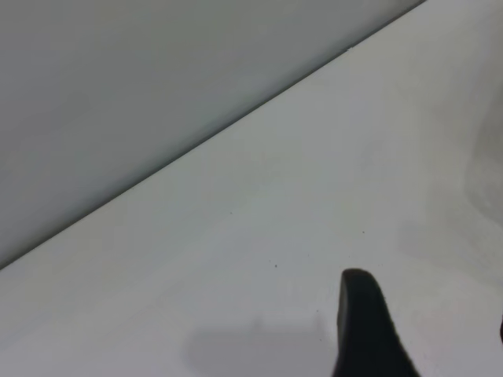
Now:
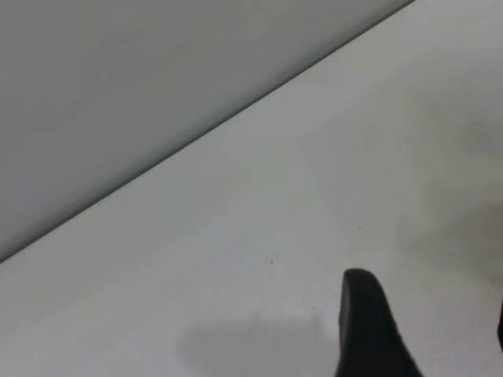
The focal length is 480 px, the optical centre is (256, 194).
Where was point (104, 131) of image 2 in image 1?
[111, 133]
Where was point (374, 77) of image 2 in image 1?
[379, 81]
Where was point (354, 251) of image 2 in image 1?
[357, 255]
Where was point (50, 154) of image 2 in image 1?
[57, 155]
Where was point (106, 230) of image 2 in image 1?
[111, 231]
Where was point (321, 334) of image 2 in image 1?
[323, 338]
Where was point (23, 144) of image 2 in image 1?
[30, 145]
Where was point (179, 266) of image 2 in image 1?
[183, 268]
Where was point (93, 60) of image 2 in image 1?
[100, 63]
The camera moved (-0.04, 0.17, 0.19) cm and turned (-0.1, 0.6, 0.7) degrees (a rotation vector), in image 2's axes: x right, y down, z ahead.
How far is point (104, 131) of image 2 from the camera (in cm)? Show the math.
In image 1: (111, 133)
Lens distortion: small
With the camera's turn undone = (111, 133) rotated by (0.1, -0.6, -0.7) degrees = (105, 134)
Disparity in y = 134 - 131 = 3 px, too small to triangulate
Depth ≈ 38.3 cm
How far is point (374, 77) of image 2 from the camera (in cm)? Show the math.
In image 1: (379, 81)
Lens distortion: small
With the camera's turn undone = (379, 81) rotated by (0.1, -0.6, -0.7) degrees = (372, 79)
Disparity in x = 372 - 374 = -2 px, too small to triangulate
Depth ≈ 43.8 cm
